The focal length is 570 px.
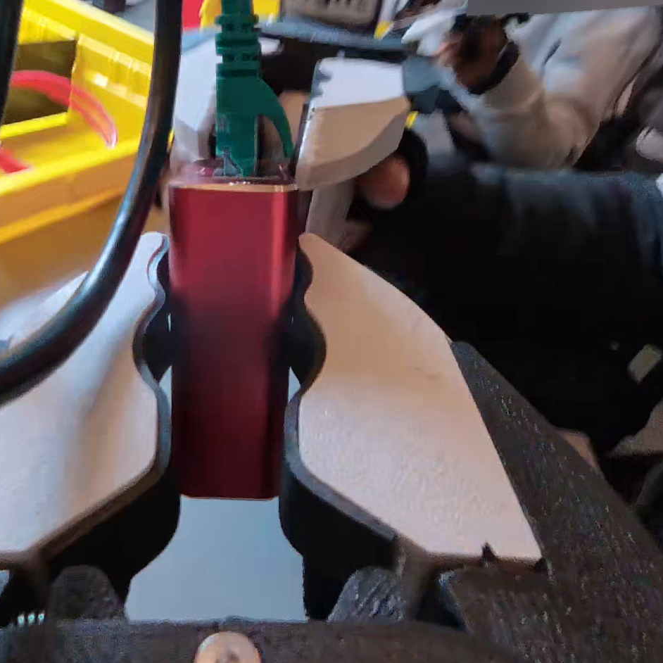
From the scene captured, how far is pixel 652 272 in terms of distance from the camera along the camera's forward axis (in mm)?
403

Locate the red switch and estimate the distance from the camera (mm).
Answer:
(230, 337), 105 mm

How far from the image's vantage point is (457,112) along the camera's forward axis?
0.91 meters

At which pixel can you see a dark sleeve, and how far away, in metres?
(652, 264), 0.402 metres

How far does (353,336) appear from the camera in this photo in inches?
3.86

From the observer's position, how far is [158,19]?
0.10 m

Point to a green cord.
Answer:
[232, 81]

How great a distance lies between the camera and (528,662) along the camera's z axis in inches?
2.42

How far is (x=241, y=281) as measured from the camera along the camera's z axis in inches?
4.00
